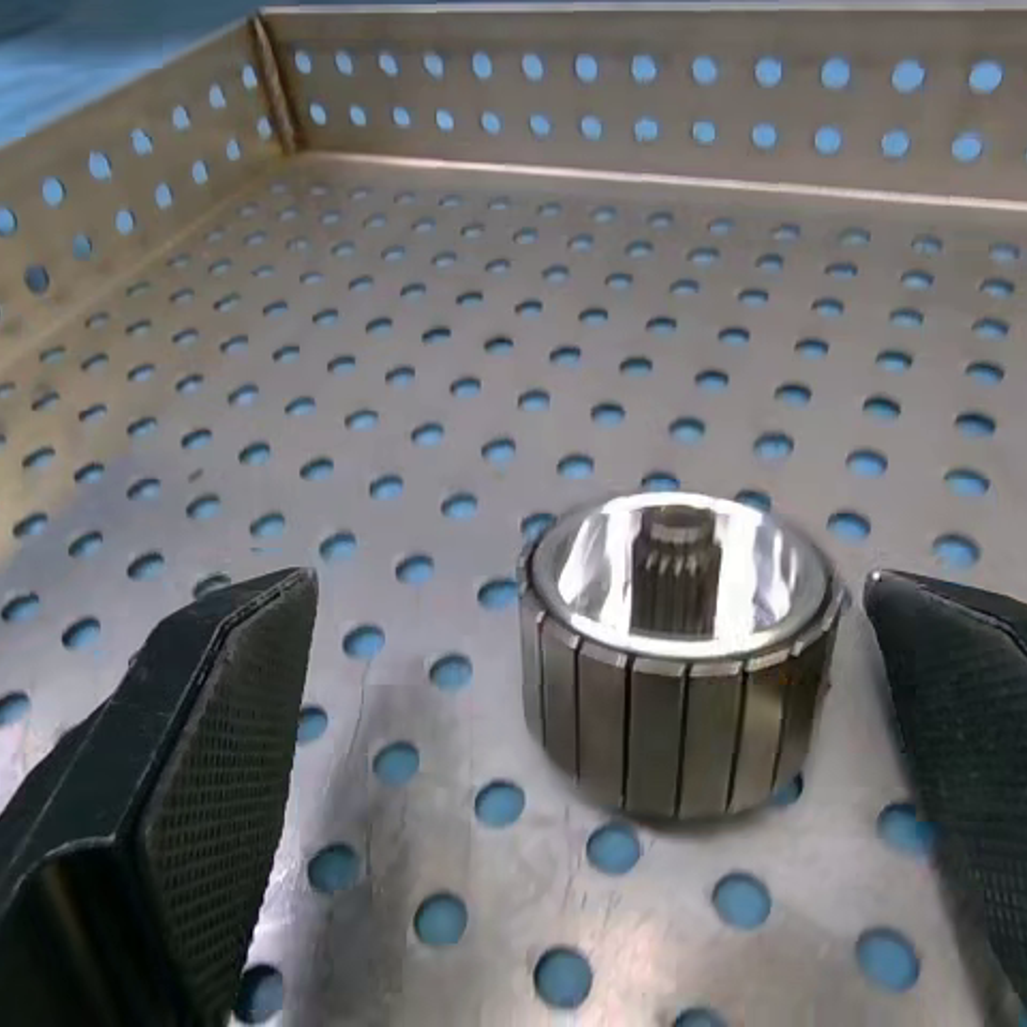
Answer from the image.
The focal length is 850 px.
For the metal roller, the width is 33 millimetres.
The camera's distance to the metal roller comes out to 86 millimetres.
